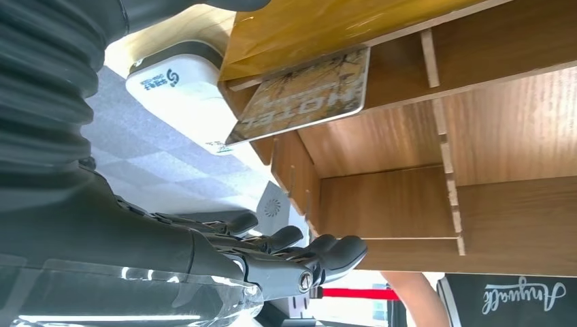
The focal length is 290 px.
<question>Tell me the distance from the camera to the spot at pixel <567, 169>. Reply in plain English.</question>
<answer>Roughly 17.2 cm from the viewpoint.</answer>
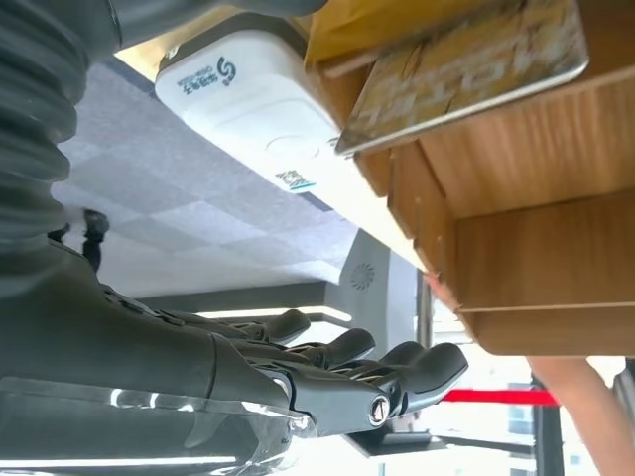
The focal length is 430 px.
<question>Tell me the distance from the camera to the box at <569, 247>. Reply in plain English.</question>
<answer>Roughly 17.5 cm from the viewpoint.</answer>
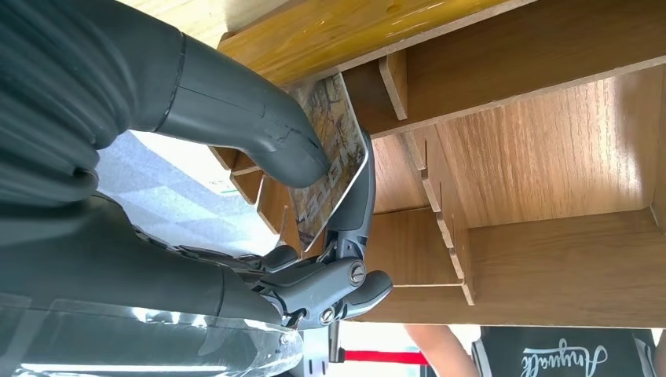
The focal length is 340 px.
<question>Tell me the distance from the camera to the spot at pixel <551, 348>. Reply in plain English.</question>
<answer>Roughly 75.7 cm from the viewpoint.</answer>
